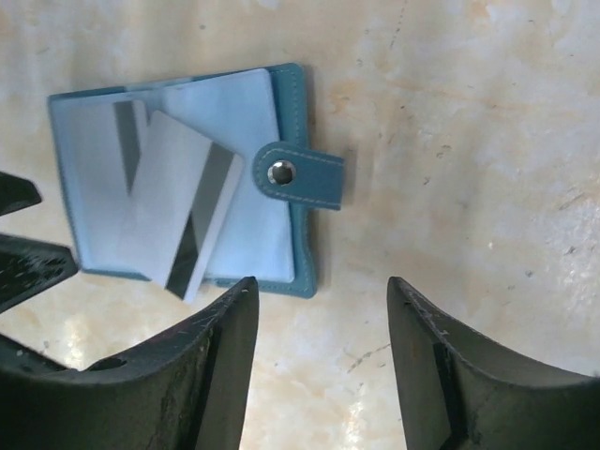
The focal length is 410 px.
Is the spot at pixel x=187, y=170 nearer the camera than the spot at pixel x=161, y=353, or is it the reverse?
The spot at pixel x=161, y=353.

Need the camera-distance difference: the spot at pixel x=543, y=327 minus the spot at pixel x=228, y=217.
Roughly -42mm.

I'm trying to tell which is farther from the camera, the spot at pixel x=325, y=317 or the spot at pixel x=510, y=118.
The spot at pixel x=325, y=317.

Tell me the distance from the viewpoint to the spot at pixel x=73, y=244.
Roughly 261mm.

